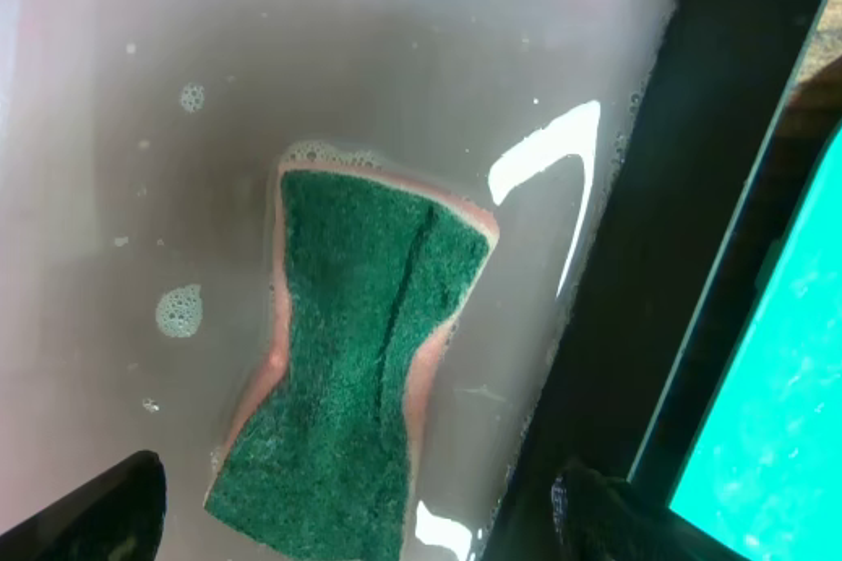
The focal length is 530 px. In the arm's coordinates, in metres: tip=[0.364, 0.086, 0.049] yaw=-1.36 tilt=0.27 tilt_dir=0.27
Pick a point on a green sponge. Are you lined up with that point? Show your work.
Green sponge: pixel (360, 357)
Spot straight below the gripper: (359, 392)
Error right in the image ≈ 0.000 m
Error up in the image ≈ 0.010 m
Image right, in the arm's axes = (cos(yaw), sin(yaw)) = (cos(-1.36), sin(-1.36)) = (0.209, -0.978)
Image up, in the arm's axes = (-sin(yaw), cos(yaw)) = (0.978, 0.209)
Move = error right × image right + error up × image up = 0.000 × (0.209, -0.978) + 0.010 × (0.978, 0.209) = (0.010, 0.002) m
Target = tip + move = (0.364, 0.086) + (0.010, 0.002) = (0.374, 0.088) m
Length of the move = √(0.010² + 0.002²) = 0.010 m
Lined up (within 0.02 m)? 0.010 < 0.02, so yes
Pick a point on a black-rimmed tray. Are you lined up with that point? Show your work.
Black-rimmed tray: pixel (685, 244)
Spot straight below the gripper: (359, 392)
Error right in the image ≈ 0.065 m
Error up in the image ≈ 0.042 m
Image right, in the arm's axes = (cos(yaw), sin(yaw)) = (cos(-1.36), sin(-1.36)) = (0.209, -0.978)
Image up, in the arm's axes = (-sin(yaw), cos(yaw)) = (0.978, 0.209)
Move = error right × image right + error up × image up = 0.065 × (0.209, -0.978) + 0.042 × (0.978, 0.209) = (0.055, -0.055) m
Target = tip + move = (0.364, 0.086) + (0.055, -0.055) = (0.419, 0.031) m
Length of the move = √(0.055² + (-0.055)²) = 0.078 m
Lined up (within 0.02 m)? 0.078 ≥ 0.02, so no
